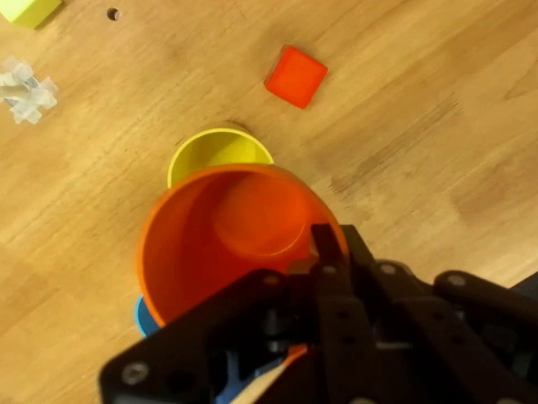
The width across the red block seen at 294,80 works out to 3.6 cm.
